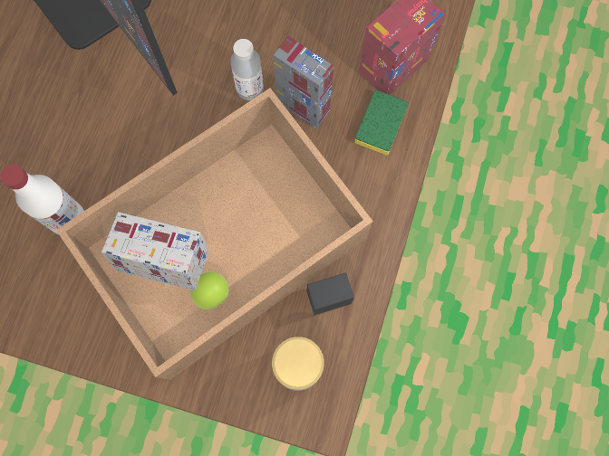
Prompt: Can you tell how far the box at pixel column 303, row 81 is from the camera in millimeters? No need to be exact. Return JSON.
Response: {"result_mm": 1097}

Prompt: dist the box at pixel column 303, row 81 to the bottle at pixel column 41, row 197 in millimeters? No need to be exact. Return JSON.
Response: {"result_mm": 410}

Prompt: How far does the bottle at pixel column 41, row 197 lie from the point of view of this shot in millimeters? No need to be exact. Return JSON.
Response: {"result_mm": 1042}

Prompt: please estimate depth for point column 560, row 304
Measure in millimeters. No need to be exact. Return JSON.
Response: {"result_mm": 1888}

